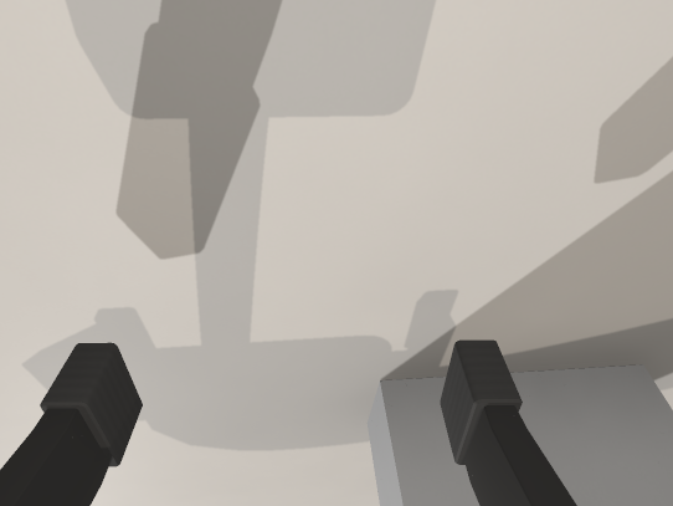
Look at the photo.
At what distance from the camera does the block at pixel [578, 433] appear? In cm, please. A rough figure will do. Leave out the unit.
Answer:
16
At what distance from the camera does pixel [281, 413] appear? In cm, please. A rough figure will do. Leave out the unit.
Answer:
18
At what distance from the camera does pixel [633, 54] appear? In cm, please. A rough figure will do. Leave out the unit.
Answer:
8
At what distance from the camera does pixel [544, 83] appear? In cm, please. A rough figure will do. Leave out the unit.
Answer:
8
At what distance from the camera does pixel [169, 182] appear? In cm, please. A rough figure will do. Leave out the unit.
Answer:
9
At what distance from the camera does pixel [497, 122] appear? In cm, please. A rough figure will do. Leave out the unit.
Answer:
9
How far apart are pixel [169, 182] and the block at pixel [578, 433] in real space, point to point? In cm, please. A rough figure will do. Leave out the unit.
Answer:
16
